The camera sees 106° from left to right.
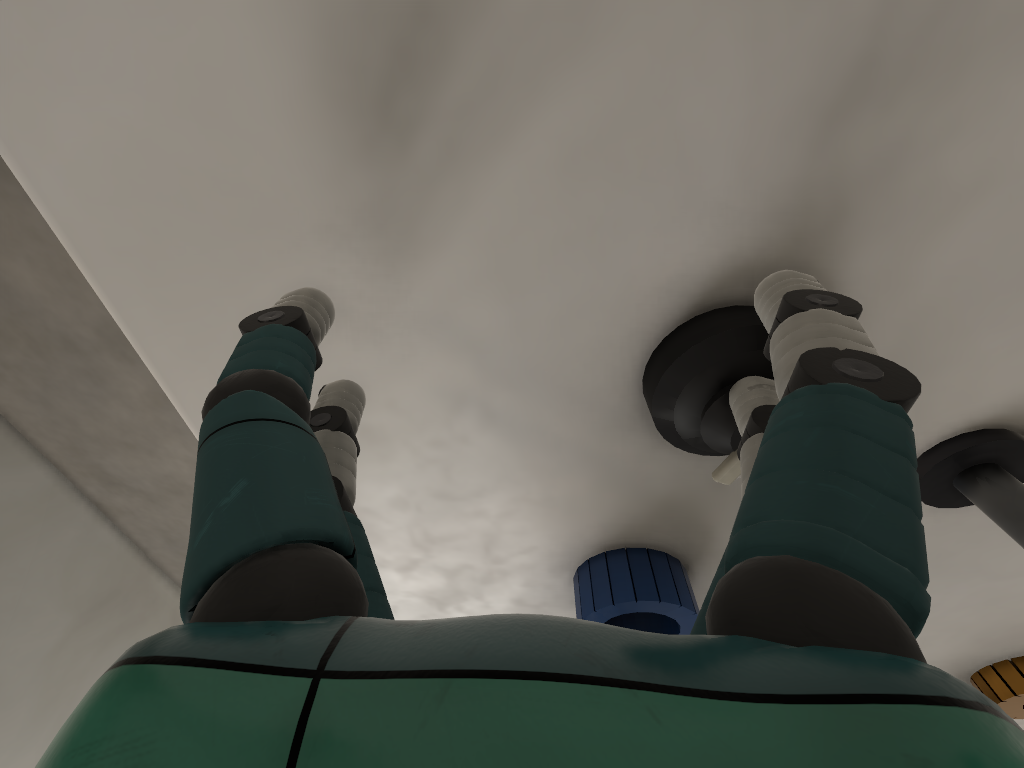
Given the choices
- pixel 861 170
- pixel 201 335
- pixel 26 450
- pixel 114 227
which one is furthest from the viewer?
pixel 26 450

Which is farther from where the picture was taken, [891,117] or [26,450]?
[26,450]

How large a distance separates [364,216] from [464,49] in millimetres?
64

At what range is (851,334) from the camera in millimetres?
81

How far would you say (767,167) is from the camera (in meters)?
0.134

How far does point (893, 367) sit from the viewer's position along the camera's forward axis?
0.070 m

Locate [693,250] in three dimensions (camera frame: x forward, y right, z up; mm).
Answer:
(151, 70, 52)

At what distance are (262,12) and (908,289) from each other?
0.247 metres

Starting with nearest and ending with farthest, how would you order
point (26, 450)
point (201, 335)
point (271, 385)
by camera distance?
1. point (271, 385)
2. point (201, 335)
3. point (26, 450)

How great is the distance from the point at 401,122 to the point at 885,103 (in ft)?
0.508

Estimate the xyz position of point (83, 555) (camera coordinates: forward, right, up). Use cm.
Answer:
(154.8, -169.7, -67.9)

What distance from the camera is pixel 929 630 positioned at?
0.309 metres

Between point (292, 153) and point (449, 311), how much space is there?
0.256ft

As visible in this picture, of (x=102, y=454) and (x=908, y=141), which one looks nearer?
(x=908, y=141)

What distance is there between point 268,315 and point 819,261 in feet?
0.632

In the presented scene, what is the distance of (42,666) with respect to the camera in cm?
141.6

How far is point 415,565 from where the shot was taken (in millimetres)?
290

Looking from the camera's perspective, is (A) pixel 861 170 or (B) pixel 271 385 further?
(A) pixel 861 170

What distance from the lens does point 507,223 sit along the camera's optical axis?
149 mm

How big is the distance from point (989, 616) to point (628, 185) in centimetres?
42.9

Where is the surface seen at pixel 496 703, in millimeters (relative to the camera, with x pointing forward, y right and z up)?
(28, -1, -23)

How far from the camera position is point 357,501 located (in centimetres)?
25.0

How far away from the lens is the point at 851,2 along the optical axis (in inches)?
4.34
